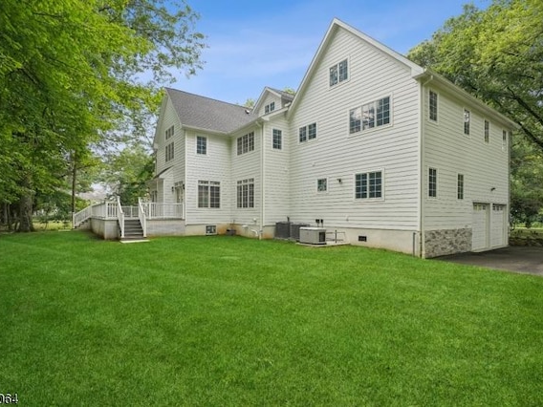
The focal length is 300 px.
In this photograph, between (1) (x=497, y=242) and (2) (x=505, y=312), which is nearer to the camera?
(2) (x=505, y=312)

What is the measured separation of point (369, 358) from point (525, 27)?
1772cm

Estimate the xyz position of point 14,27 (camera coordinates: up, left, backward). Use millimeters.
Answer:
(2149, 3128, -3682)

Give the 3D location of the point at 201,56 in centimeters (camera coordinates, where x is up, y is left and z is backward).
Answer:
(794, 381, -1632)

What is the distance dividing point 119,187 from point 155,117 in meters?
13.3

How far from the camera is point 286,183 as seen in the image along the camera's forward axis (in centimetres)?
1579

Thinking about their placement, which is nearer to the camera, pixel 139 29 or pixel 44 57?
pixel 44 57

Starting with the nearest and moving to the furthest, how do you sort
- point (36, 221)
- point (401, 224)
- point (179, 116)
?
point (401, 224) < point (179, 116) < point (36, 221)

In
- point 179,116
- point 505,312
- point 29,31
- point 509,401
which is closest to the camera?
point 509,401

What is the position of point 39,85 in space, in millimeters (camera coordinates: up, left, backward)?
(1798, 3532, -4601)

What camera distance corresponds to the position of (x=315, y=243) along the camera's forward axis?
1192cm

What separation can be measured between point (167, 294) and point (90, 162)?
72.5 feet

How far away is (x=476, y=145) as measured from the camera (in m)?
12.8

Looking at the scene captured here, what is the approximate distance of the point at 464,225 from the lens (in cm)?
1201

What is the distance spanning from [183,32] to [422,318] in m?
16.6

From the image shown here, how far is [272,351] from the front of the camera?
3596 mm

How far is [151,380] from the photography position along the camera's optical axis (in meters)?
3.04

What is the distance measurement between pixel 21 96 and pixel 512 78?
21675mm

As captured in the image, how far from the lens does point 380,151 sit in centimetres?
1128

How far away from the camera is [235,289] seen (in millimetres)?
6018

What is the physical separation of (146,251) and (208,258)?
281 cm

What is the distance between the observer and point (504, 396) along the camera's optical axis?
2.78m

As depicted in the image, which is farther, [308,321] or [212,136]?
[212,136]
